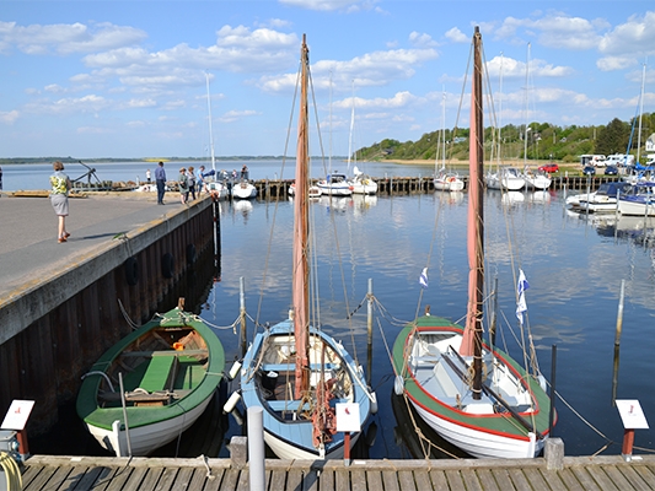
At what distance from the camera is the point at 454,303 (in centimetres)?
2039

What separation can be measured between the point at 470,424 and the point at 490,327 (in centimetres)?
453

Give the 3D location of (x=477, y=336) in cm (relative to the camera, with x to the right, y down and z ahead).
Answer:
(307, 188, 990)

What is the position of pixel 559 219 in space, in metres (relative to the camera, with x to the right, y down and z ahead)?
(21.59, -2.46, 44.94)

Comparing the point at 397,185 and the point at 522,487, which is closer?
the point at 522,487

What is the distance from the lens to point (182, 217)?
23932mm

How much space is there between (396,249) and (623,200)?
27136 mm

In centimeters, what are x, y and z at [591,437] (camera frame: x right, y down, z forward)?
(587, 428, 1075)

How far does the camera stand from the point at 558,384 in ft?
43.2

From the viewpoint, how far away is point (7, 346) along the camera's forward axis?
8.43 m

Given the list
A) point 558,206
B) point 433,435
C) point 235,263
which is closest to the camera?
point 433,435

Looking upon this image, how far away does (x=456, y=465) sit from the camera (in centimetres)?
721

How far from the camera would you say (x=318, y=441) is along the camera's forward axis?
26.0 feet

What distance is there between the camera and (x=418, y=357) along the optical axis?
1233 centimetres

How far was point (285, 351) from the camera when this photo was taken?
41.7 ft

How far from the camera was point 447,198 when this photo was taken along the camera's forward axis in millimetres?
65008

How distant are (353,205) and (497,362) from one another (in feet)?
160

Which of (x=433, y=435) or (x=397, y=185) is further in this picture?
(x=397, y=185)

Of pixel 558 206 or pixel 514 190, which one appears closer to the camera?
pixel 558 206

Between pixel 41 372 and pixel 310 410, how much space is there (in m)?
5.33

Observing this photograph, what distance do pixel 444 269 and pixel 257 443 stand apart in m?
21.5

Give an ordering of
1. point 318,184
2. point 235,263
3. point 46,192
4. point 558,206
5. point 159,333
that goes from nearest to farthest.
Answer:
point 159,333
point 235,263
point 46,192
point 558,206
point 318,184

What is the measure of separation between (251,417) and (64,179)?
10.5 metres
